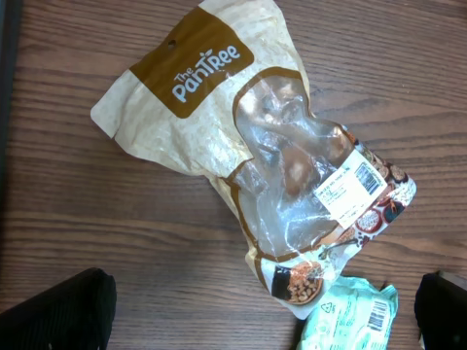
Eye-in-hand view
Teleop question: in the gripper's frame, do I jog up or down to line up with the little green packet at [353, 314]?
It's down in the gripper's frame.
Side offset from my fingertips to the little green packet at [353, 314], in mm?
It comes to 75mm to the right.
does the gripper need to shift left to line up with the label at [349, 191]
Nope.
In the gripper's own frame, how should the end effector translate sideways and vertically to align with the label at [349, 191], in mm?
It's 65mm to the right and 40mm down.
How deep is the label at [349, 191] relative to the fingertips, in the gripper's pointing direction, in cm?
Around 13.3cm to go.
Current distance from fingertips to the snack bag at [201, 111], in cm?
13.3cm in a straight line.
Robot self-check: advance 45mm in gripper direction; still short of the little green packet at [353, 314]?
Yep.
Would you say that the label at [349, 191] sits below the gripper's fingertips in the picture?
Nope.
